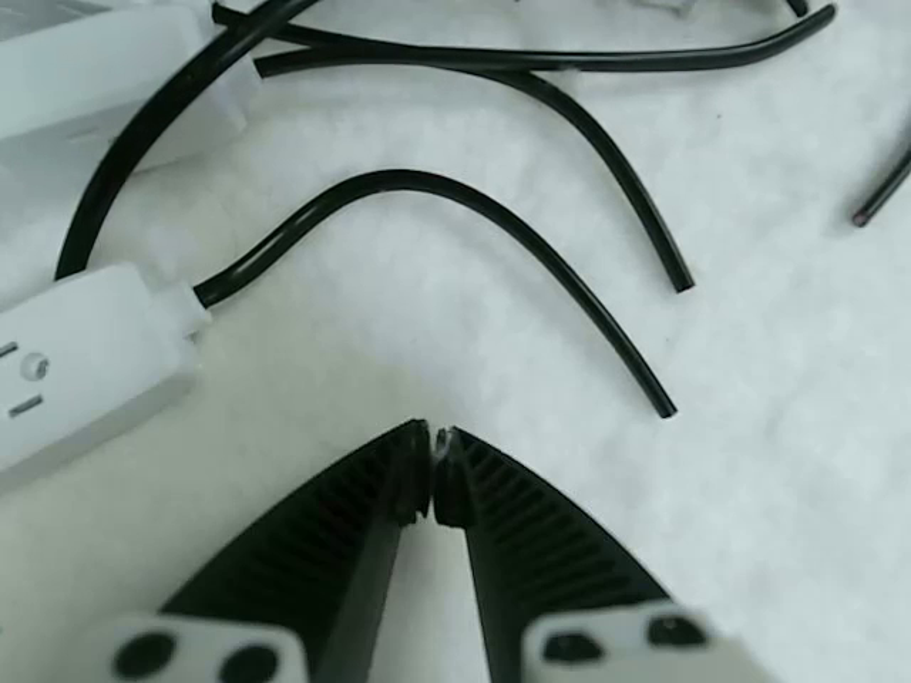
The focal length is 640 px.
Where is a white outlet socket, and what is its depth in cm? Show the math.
Location: (79, 363)
Opposite edges: (44, 292), (120, 431)
Apparent size = √((120 − 44)² + (431 − 292)²) = 158 px
Real size ≈ 3.2 cm
Depth = focal length × real size / apparent size = 640 × 3.2 / 158 = 13.0 cm
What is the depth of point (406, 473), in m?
0.116
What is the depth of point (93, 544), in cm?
13.7
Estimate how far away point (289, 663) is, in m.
0.068
